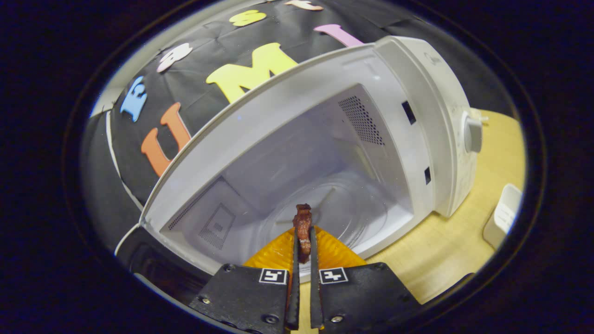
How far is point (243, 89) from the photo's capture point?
42.2 cm

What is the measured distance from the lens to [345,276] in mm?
55

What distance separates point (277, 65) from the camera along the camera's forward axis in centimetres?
40.1

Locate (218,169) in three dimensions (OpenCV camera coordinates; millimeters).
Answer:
(-52, -1, 87)

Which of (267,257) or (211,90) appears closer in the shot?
(267,257)

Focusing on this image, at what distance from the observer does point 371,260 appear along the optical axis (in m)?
0.164

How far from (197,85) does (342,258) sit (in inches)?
27.35

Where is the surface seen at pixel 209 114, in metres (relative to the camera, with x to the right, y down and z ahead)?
(-0.336, -0.242, 0.455)

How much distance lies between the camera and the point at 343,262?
0.074 meters

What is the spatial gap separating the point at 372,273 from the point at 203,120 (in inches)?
24.68

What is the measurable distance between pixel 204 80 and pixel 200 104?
115mm

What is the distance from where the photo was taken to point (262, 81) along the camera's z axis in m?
0.416

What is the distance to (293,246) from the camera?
0.330 ft

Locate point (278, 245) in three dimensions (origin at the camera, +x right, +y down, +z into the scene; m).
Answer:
(-0.016, 0.066, 0.102)

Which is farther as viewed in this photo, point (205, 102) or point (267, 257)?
point (205, 102)

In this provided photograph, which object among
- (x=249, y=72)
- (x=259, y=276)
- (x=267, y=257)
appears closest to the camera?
(x=259, y=276)

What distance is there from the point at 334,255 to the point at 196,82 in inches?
27.75

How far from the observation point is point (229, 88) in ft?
1.342

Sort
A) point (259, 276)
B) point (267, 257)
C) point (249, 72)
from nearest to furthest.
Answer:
point (259, 276)
point (267, 257)
point (249, 72)

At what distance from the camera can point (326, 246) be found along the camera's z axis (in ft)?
0.328

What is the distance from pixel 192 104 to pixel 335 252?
2.238 ft

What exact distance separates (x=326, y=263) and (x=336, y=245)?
0.026 meters
